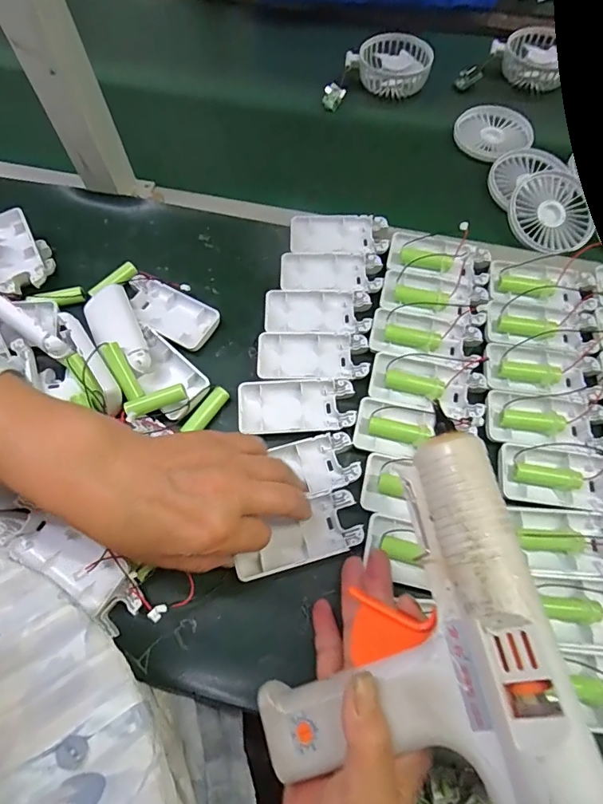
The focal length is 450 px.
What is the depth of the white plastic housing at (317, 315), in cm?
42.2
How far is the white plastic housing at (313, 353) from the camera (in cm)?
39.6
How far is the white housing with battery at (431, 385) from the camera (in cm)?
38.3
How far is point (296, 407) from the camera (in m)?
0.366
